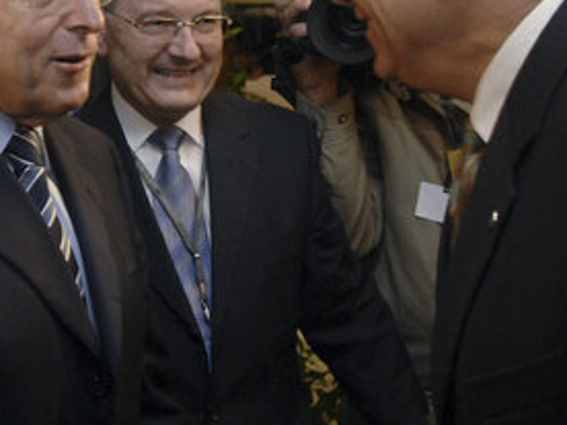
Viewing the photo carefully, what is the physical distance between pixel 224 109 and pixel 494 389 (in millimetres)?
1372

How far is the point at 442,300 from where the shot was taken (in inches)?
61.8

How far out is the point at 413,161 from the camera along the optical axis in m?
3.09

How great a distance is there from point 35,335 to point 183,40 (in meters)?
0.94

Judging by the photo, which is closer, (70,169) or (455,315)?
(455,315)

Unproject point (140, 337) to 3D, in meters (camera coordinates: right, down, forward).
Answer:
(-0.22, 0.19, 2.04)

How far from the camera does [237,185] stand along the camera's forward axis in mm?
2567

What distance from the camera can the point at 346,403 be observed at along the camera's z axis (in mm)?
3267

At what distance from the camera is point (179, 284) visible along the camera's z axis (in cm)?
245

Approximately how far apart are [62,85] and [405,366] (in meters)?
1.02

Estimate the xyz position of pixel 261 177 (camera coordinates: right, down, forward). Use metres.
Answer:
(-0.04, -0.07, 2.60)

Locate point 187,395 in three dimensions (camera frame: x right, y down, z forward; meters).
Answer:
(-0.17, 0.32, 2.42)

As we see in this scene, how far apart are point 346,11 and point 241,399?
82 centimetres

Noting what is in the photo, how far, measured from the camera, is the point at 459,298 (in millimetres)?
1507

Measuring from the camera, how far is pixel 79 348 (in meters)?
1.89

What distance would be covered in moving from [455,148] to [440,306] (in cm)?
164

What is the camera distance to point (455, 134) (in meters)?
3.18

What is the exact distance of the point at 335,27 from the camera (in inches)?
108

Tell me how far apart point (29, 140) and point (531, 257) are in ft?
2.92
